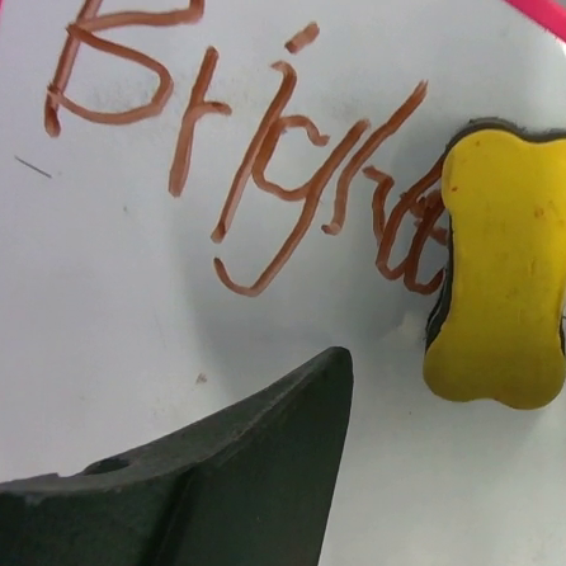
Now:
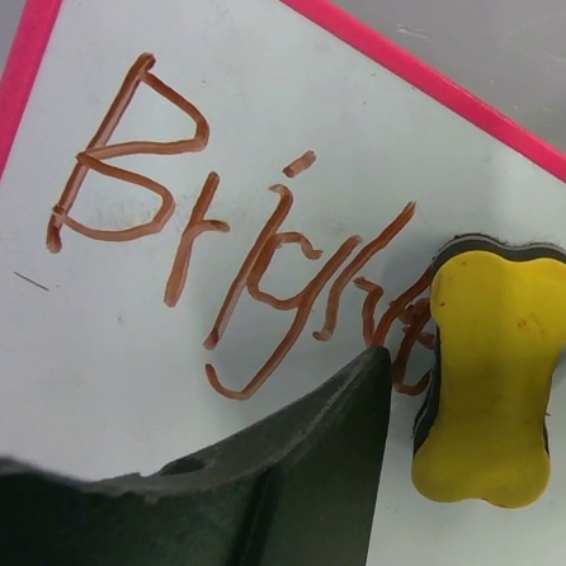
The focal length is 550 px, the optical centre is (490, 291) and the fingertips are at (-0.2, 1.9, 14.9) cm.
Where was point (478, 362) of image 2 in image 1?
[492, 253]
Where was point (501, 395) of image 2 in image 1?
[516, 289]
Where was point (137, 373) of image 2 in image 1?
[146, 267]
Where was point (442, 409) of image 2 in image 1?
[454, 304]
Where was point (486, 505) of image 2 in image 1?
[498, 406]
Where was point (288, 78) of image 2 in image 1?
out of view
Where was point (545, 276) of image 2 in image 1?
[565, 159]
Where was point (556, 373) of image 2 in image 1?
out of view
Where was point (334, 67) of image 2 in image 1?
out of view
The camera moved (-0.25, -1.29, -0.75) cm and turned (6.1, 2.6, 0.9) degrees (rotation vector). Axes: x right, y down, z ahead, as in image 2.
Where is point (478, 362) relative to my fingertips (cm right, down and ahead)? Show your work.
In image 1: (492, 253)
Lens distortion: small
With the camera's turn undone = (492, 253) rotated by (-6.1, -2.6, -0.9) degrees = (467, 312)
Parallax in y = 312 - 362 = -50 px
Pixels from centre = 312 - 291 = 21 px
Depth = (focal length * move down - pixels from centre * move ahead) / parallax = (550 * (-1.29) - 21 * (-0.75)) / (-50) = (-709.5 - (-15.75)) / (-50) = -693.75 / (-50) = 13.9 cm
Right of the camera = (x - centre x) * depth / focal length = (478 - 490) * 13.9 / 550 = -0.3 cm
Down from the camera = (y - centre y) * depth / focal length = (362 - 291) * 13.9 / 550 = 1.8 cm
From the fingertips = (right, down, depth) - fingertips = (-0.3, 1.8, 13.9) - (-0.2, 1.9, 14.9) = (-0.1, -0.1, -1.0) cm
Between the fingers? yes
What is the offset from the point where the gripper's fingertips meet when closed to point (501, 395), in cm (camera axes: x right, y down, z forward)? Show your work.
In image 1: (516, 289)
Lens distortion: small
With the camera's turn undone = (516, 289) rotated by (-6.1, -2.6, -0.9) degrees = (491, 348)
Parallax in y = 348 - 395 = -47 px
Pixels from centre = 348 - 291 = 57 px
Depth = (focal length * move down - pixels from centre * move ahead) / parallax = (550 * (-1.29) - 57 * (-0.75)) / (-47) = (-709.5 - (-42.75)) / (-47) = -666.75 / (-47) = 14.2 cm
Right of the camera = (x - centre x) * depth / focal length = (501 - 490) * 14.2 / 550 = 0.3 cm
Down from the camera = (y - centre y) * depth / focal length = (395 - 291) * 14.2 / 550 = 2.7 cm
From the fingertips = (right, down, depth) - fingertips = (0.3, 2.7, 14.2) - (-0.2, 1.9, 14.9) = (0.5, 0.8, -0.7) cm
Between the fingers? yes
